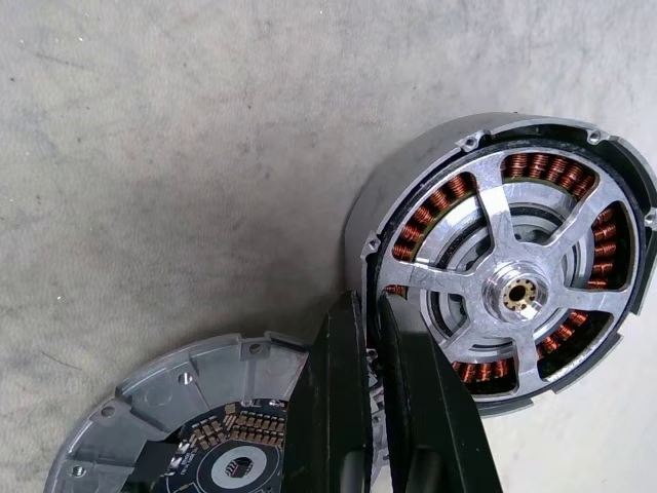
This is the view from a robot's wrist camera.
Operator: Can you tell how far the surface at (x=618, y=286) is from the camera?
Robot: Approximately 11.0 centimeters.
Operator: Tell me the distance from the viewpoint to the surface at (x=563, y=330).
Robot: 11.5 centimeters from the camera.
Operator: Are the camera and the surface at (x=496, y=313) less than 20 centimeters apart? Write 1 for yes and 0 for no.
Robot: 1
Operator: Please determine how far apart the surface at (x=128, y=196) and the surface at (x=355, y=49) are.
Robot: Around 6.9 centimeters, point to point.
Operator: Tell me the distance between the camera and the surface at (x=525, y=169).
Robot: Close to 9.8 centimeters.
